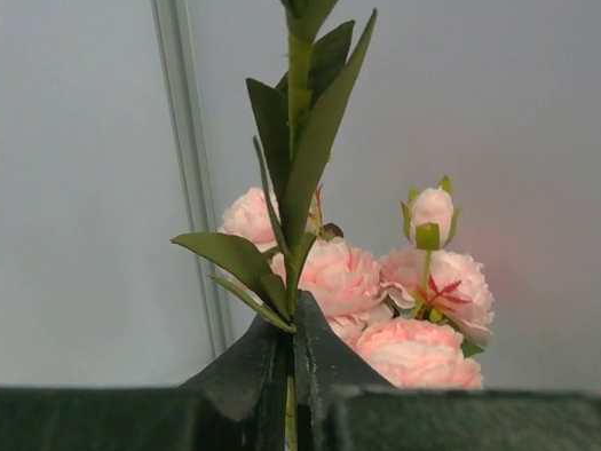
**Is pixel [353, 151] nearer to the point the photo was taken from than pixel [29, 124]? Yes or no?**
yes

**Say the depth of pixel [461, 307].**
about 25.9 centimetres

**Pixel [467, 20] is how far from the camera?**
about 27.2 centimetres

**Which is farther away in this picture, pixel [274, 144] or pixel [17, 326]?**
pixel [17, 326]

